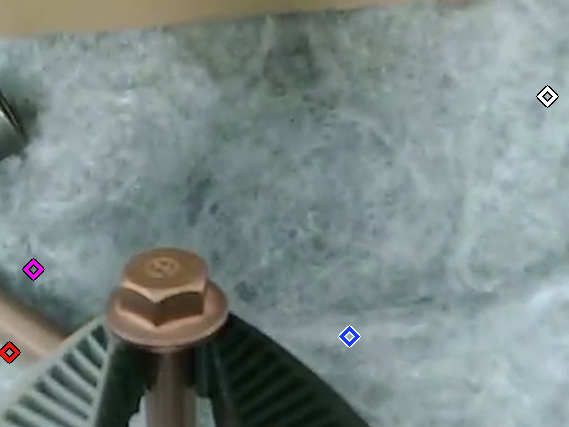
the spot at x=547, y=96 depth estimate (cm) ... 15.2
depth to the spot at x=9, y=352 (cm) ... 14.1
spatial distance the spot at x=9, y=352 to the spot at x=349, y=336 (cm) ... 7.9
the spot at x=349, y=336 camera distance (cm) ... 14.5
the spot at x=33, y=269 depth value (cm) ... 14.3
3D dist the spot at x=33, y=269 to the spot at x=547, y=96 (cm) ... 12.3
